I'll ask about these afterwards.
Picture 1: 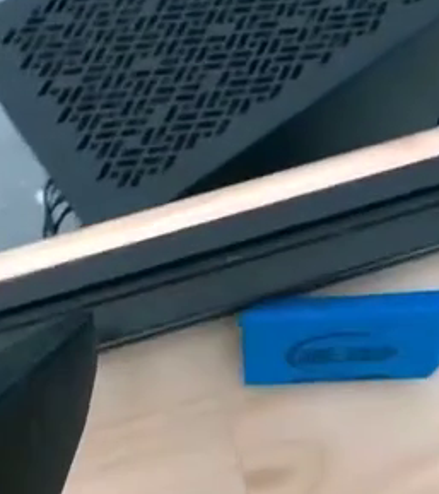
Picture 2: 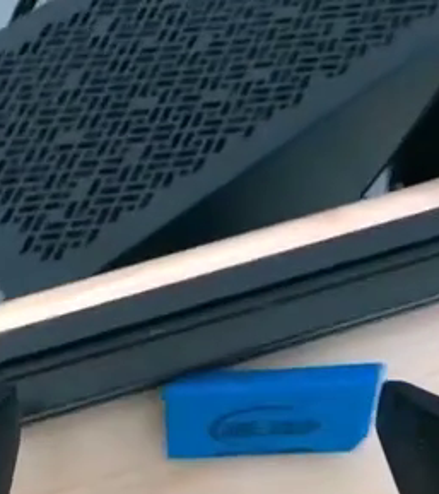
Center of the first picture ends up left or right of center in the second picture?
left

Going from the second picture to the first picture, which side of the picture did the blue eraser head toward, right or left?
right

